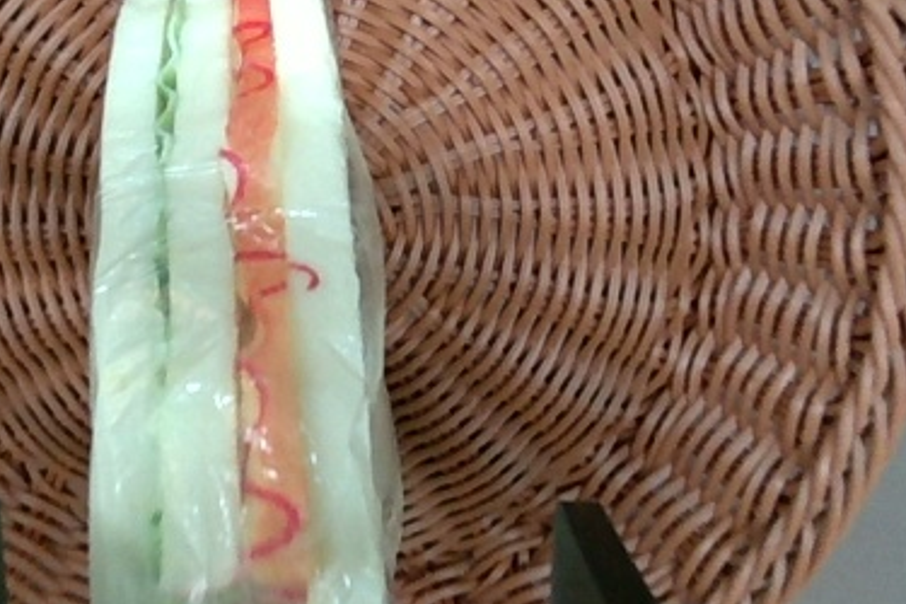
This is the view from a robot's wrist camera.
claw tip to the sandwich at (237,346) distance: 3 centimeters
